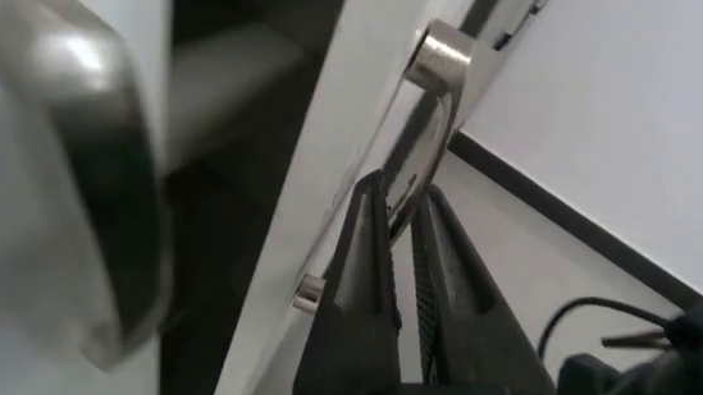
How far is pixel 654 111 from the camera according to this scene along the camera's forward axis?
3.296 ft

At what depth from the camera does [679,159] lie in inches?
38.47

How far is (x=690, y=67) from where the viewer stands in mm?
938

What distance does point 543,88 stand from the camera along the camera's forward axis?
920mm

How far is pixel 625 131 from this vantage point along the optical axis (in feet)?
3.25

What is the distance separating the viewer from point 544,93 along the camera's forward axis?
921 millimetres

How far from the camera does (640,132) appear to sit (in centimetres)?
101.5
